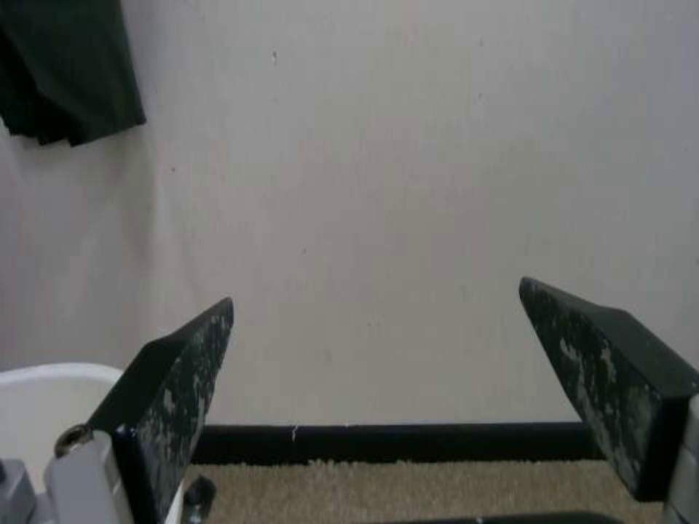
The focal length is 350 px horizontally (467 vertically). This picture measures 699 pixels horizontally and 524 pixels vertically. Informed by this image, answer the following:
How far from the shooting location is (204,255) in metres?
0.474

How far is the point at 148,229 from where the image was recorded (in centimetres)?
45.7

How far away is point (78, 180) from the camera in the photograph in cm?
42.9

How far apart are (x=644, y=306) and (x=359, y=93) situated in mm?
489

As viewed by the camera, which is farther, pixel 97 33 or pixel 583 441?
pixel 583 441

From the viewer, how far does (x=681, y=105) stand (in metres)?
0.424

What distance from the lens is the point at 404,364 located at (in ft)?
1.807

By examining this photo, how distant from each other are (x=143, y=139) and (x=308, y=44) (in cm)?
21.2

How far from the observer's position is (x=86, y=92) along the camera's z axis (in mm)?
380

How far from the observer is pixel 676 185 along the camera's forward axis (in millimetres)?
461

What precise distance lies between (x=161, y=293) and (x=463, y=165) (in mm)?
426

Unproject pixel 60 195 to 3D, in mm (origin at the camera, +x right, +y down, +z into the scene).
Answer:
(-359, -62, 434)

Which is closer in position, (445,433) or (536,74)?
(536,74)

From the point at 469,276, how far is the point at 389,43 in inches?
10.12

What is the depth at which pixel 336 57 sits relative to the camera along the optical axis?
0.393 metres

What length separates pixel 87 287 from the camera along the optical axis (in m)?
0.484

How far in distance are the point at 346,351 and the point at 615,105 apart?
1.385 feet

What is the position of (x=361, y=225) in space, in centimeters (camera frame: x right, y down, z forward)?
(1.4, -3.6, 46.7)

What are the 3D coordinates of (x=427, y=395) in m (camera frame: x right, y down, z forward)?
(0.124, 0.162, 0.575)

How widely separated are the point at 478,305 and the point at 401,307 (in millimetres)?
112
